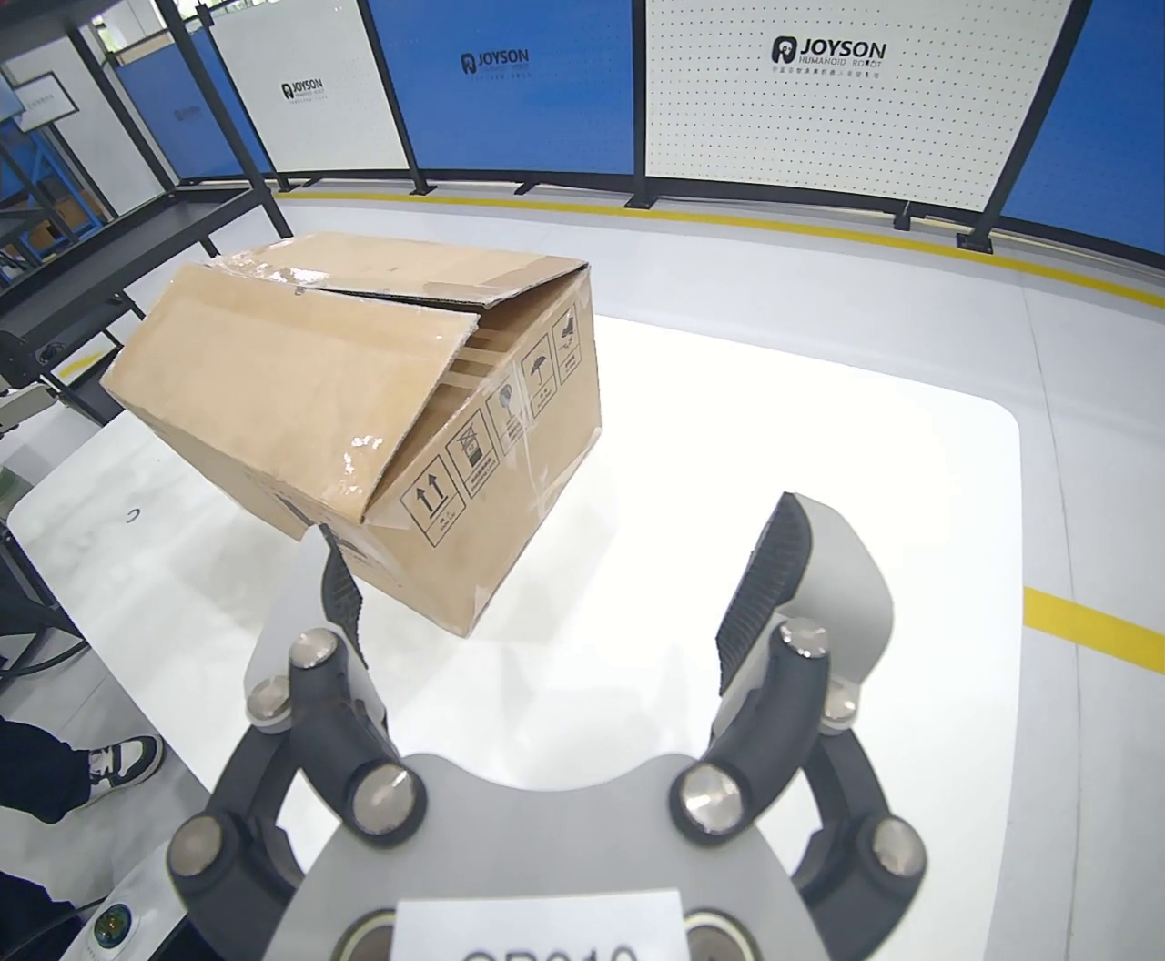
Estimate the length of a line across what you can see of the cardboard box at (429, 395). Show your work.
True size ≈ 34.7 cm
Edge pixels: (221, 257), (563, 483)
Size in pixels = √((563 - 221)² + (483 - 257)²) = 410 px
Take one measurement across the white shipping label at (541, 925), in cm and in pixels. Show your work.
True size ≈ 3.1 cm
Edge pixels: (395, 925), (683, 925)
Size in pixels = 683 - 395 = 288 px
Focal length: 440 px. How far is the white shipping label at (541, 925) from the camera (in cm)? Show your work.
Distance from the camera = focal length · true size / size in pixels = 440 · 3.1 / 288 = 4.7 cm
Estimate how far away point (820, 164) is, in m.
1.85
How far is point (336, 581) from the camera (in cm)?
9.9
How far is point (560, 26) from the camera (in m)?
1.84
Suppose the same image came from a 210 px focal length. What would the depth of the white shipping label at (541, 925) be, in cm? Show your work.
Distance from the camera = focal length · true size / size in pixels = 210 · 3.1 / 288 = 2.3 cm
